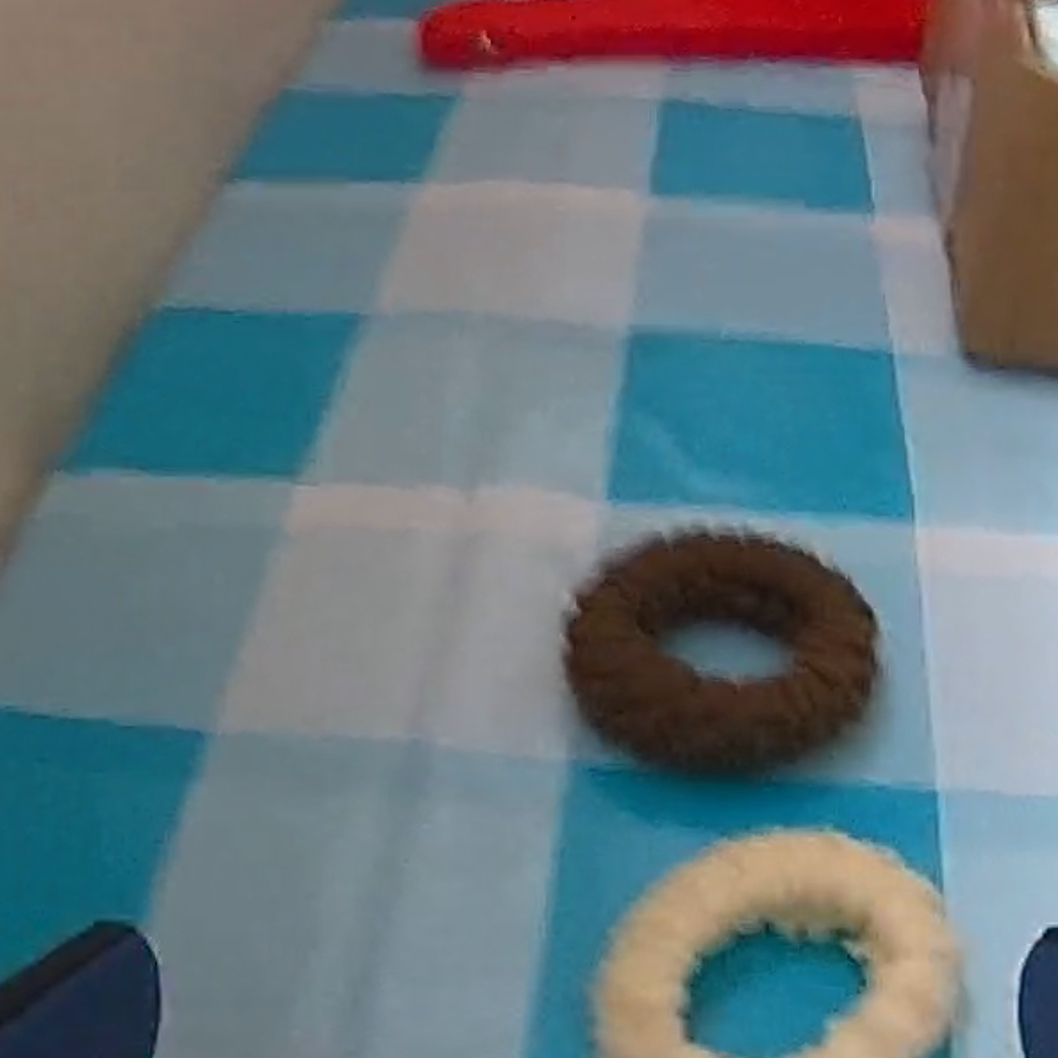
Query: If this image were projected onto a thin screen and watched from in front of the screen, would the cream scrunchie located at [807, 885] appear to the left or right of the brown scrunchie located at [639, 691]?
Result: right
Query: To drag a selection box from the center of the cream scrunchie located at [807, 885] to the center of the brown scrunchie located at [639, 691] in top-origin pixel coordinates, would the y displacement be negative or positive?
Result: negative
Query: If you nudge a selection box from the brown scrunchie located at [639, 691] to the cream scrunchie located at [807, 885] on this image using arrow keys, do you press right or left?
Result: right
